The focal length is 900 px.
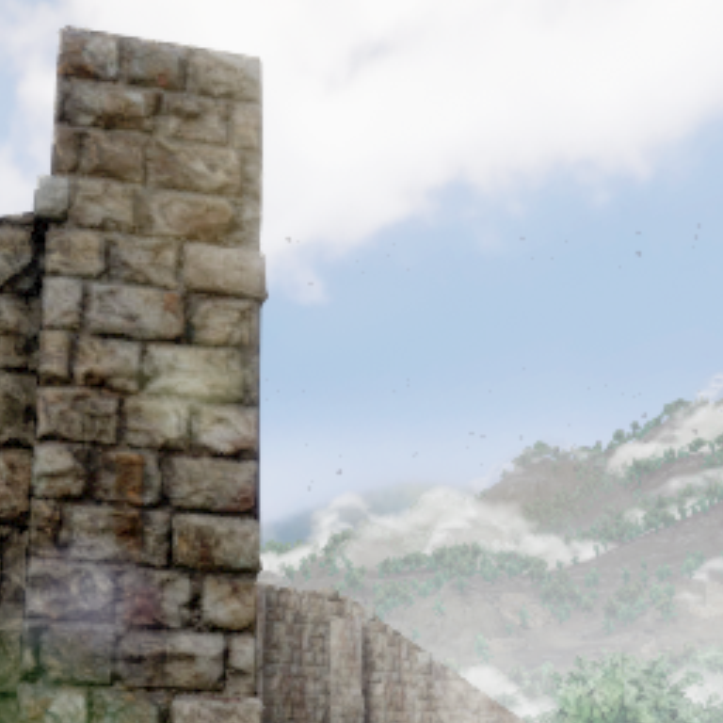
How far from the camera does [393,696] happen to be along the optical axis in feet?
113

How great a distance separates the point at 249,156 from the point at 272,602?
2646cm

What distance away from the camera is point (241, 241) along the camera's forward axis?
564cm

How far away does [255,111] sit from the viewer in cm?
598

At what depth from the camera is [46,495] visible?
4689 mm

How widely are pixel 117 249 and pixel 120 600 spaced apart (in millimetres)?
2074

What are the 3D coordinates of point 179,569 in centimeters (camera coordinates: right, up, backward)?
(-101, -115, -484)

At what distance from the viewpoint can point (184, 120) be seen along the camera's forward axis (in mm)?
5774

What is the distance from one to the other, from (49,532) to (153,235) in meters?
1.91

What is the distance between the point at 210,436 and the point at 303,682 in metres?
27.6

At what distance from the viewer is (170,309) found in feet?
17.5

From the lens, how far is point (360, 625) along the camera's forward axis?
3316 centimetres

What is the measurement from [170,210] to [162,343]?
2.80 feet

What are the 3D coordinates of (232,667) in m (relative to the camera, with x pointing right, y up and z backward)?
(-0.70, -1.68, -4.77)

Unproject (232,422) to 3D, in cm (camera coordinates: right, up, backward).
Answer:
(-77, -36, -524)

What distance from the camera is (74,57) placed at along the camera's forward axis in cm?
563

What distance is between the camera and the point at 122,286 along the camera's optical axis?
5.26 m
